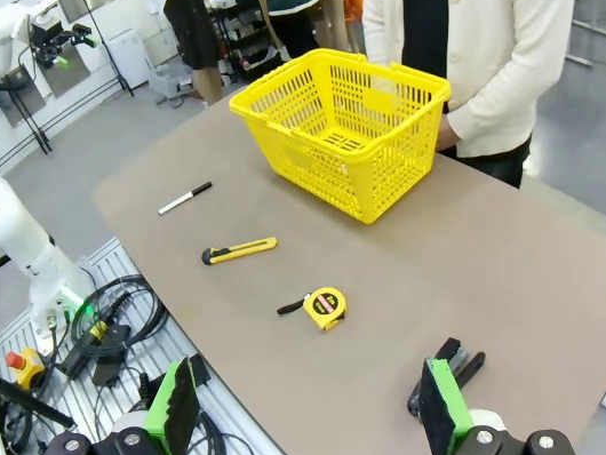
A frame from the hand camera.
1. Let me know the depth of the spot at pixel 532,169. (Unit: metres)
~1.956 metres
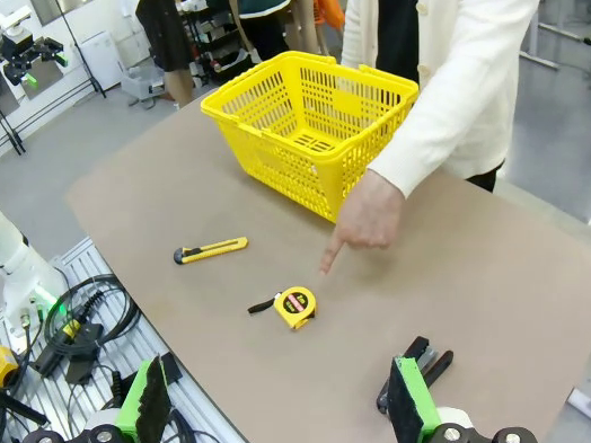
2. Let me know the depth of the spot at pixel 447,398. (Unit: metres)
~0.482 metres
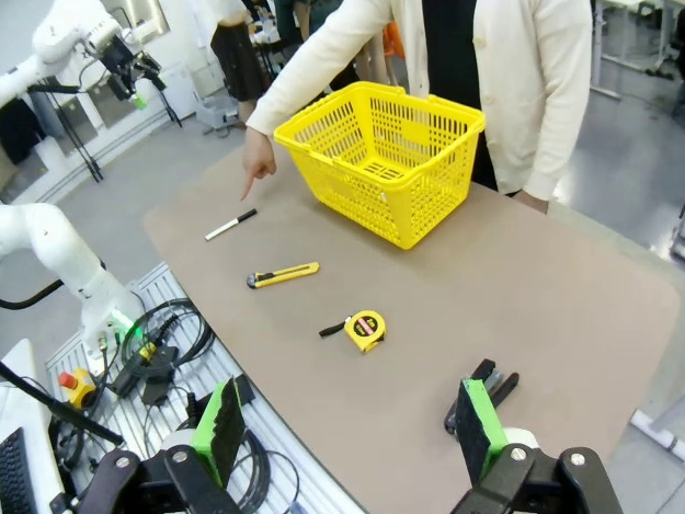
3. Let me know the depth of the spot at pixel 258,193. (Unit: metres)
~0.968 metres
